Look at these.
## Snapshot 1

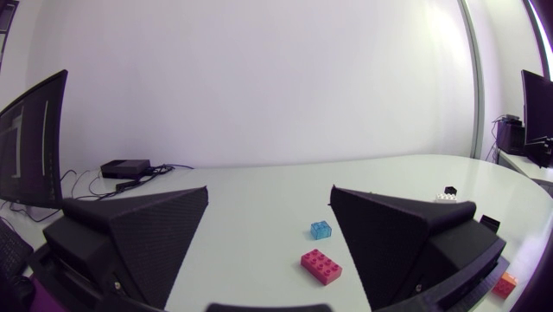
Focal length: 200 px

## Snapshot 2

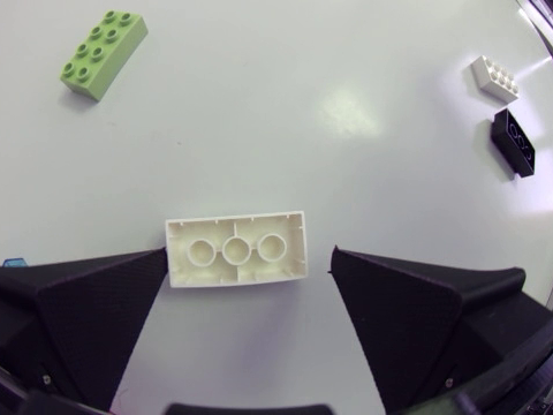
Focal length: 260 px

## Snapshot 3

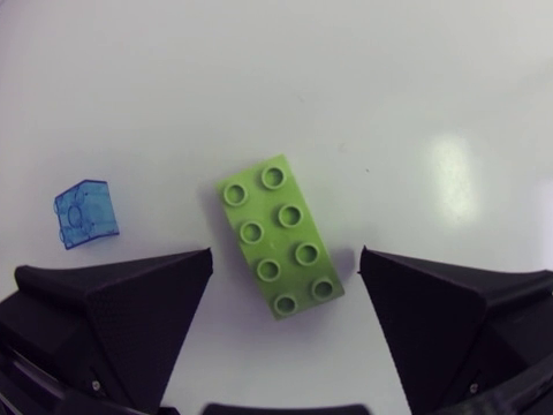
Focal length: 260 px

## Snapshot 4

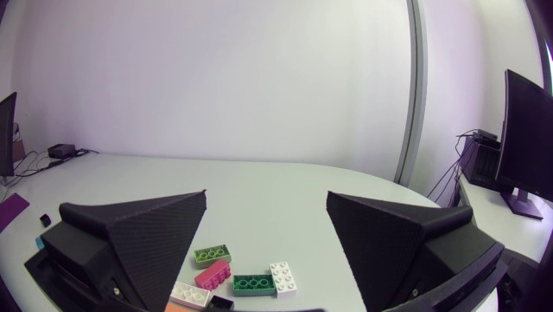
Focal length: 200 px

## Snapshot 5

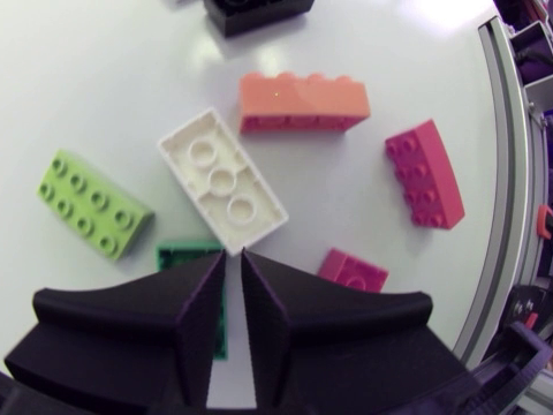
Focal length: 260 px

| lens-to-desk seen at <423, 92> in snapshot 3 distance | 113 millimetres |
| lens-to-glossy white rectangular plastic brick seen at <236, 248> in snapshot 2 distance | 115 millimetres |
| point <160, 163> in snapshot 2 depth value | 133 millimetres |
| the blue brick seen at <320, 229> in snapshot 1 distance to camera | 337 millimetres |
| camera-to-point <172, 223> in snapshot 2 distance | 110 millimetres |
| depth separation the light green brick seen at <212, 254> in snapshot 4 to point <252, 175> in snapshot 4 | 375 millimetres |
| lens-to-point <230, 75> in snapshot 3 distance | 120 millimetres |
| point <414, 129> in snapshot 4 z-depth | 564 millimetres |
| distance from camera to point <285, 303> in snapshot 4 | 230 millimetres |
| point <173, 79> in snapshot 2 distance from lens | 138 millimetres |
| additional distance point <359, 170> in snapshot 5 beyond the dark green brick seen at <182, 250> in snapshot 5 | 32 millimetres |
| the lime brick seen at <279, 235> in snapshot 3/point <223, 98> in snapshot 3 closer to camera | the lime brick seen at <279, 235> in snapshot 3 |
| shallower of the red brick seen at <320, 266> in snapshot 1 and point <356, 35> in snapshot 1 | the red brick seen at <320, 266> in snapshot 1 |
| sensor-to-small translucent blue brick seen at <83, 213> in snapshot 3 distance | 108 millimetres |
